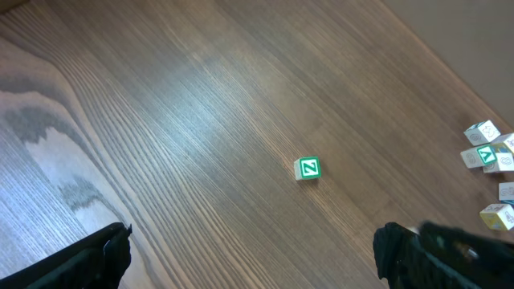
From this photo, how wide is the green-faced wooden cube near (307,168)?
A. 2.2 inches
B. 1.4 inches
B.
